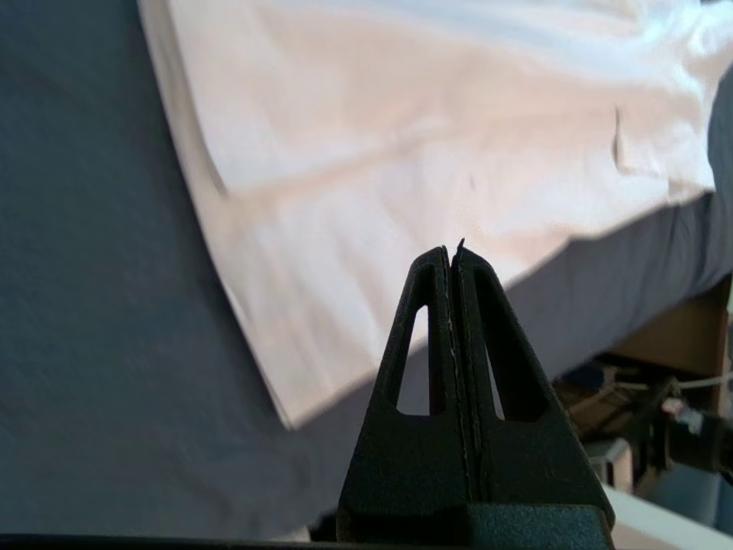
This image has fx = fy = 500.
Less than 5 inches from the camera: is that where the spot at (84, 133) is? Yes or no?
No

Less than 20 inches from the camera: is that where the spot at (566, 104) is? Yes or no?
Yes

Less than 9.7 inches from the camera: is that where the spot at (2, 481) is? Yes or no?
Yes

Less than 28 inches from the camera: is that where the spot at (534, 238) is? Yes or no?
Yes

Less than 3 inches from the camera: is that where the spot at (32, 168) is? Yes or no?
No

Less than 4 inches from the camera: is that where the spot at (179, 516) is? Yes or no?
No

